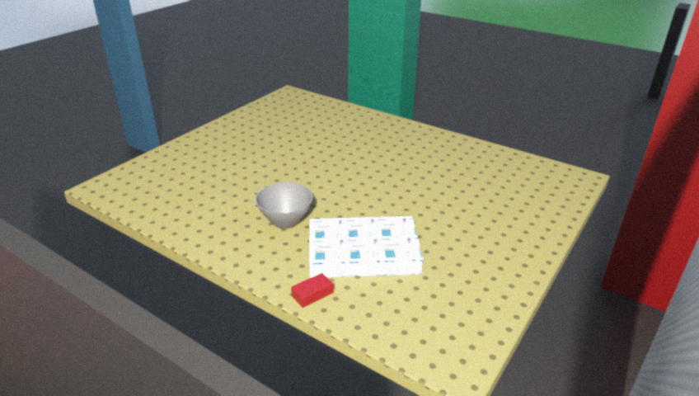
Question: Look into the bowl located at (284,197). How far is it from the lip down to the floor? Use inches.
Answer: 2.1 inches

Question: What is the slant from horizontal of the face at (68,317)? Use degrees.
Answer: 90 deg

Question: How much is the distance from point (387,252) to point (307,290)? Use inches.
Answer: 6.4 inches

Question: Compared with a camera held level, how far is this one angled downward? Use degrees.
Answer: 33 deg

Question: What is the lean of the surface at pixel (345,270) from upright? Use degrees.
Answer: 0 deg

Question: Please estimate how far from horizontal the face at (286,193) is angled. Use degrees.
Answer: 65 deg

